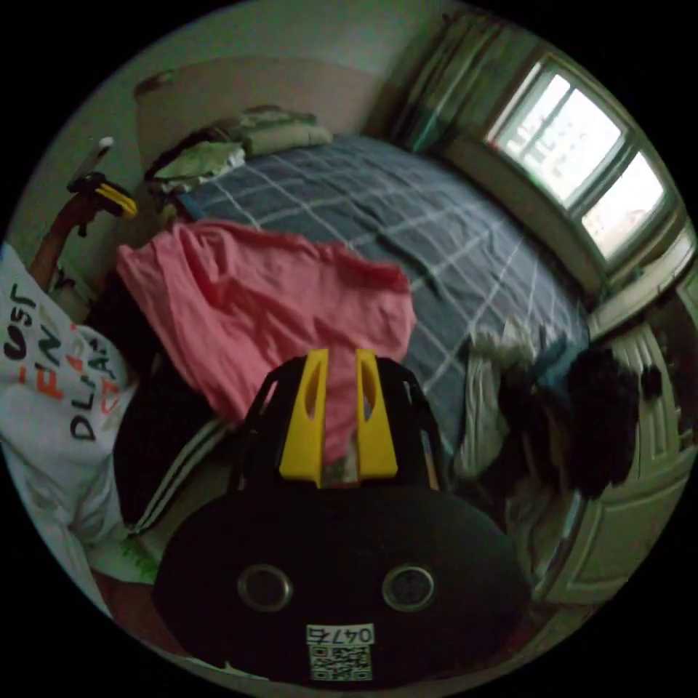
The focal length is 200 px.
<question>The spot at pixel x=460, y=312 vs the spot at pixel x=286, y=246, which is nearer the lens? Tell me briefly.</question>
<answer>The spot at pixel x=286, y=246 is the nearer one.</answer>
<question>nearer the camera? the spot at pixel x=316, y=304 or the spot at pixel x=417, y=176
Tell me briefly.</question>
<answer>That's the spot at pixel x=316, y=304.</answer>
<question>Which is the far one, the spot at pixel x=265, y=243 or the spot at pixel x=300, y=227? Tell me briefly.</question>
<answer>The spot at pixel x=300, y=227, it's more distant.</answer>
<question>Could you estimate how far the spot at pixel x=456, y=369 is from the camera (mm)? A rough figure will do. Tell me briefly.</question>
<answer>I'd estimate 435 mm.</answer>
